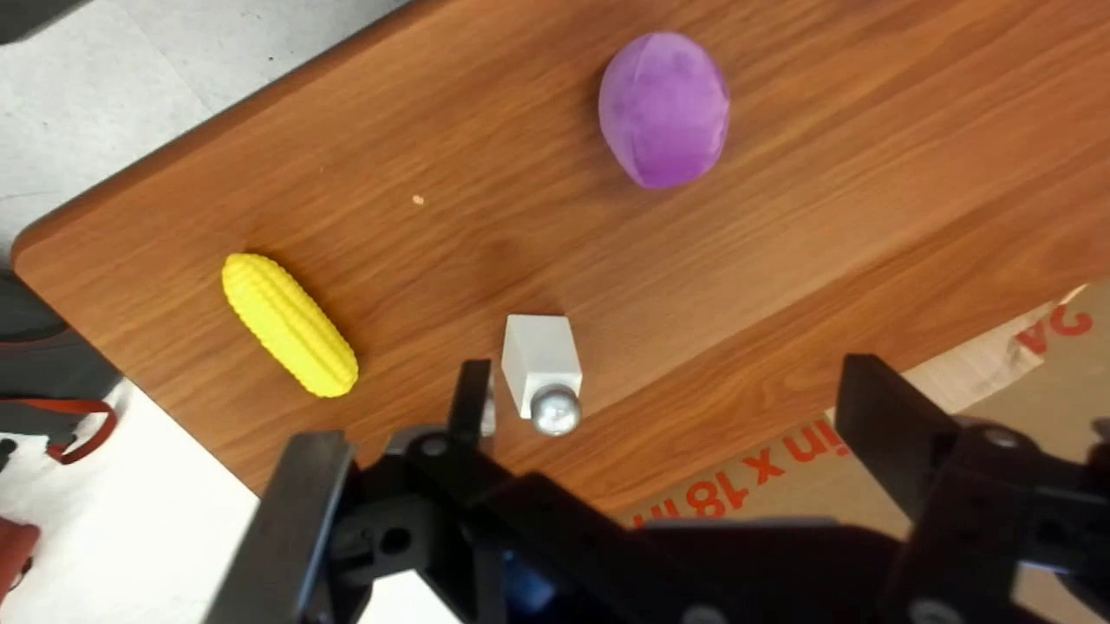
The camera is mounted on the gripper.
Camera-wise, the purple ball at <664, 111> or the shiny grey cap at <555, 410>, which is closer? purple ball
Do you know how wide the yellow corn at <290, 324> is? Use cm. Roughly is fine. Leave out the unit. 3
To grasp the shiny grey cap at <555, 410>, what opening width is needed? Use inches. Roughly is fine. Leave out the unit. 1
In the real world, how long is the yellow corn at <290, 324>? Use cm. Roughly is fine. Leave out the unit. 9
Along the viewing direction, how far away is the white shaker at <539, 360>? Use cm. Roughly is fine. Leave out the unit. 33
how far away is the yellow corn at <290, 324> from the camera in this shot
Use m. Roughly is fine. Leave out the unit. 0.31
